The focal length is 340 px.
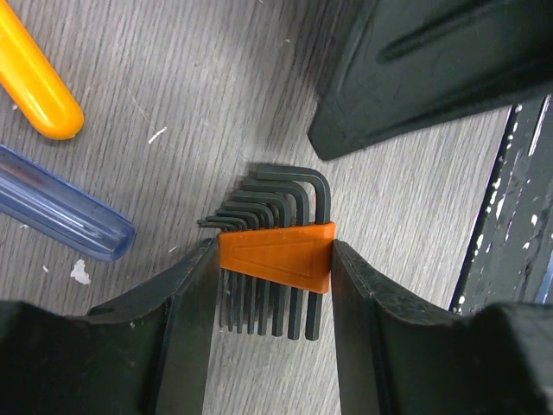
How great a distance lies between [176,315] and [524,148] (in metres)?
0.212

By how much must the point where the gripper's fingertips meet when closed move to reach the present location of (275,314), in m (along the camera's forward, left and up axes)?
(0.005, -0.001, -0.031)

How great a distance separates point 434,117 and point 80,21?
0.429 feet

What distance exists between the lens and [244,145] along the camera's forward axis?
15.0 cm

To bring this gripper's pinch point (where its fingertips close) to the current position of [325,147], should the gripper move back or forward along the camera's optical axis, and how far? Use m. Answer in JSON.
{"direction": "back", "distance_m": 0.039}

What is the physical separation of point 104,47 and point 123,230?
0.233ft

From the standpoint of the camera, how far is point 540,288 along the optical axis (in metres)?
0.212

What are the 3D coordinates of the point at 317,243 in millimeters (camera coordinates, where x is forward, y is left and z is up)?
(142, -17, -14)

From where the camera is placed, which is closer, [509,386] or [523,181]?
[509,386]

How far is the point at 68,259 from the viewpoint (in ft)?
0.447

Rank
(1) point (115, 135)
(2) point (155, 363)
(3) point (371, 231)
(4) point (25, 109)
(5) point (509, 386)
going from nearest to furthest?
(5) point (509, 386)
(2) point (155, 363)
(4) point (25, 109)
(1) point (115, 135)
(3) point (371, 231)

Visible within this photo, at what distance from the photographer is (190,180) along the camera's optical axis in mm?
145

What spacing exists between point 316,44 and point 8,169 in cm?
13.1

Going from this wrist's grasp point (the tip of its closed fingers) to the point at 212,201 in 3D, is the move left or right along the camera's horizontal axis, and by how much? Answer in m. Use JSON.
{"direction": "left", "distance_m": 0.026}

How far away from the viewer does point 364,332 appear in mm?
83

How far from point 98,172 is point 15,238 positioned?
4.0 centimetres

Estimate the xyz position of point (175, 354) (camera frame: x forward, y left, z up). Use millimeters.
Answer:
(82, 25, -36)

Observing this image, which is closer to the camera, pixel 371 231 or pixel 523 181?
pixel 371 231

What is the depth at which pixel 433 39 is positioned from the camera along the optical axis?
3.43 inches

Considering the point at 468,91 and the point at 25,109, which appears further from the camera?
the point at 25,109

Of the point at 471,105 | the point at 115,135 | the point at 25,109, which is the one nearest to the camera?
the point at 471,105

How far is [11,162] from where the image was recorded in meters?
0.115

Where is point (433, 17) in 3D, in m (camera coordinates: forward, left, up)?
(0.085, -0.040, 0.049)

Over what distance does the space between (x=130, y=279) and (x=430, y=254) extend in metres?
0.154

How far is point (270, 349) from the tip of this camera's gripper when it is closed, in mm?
55

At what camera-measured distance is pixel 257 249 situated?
0.145 meters

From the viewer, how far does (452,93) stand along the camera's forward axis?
0.094 meters
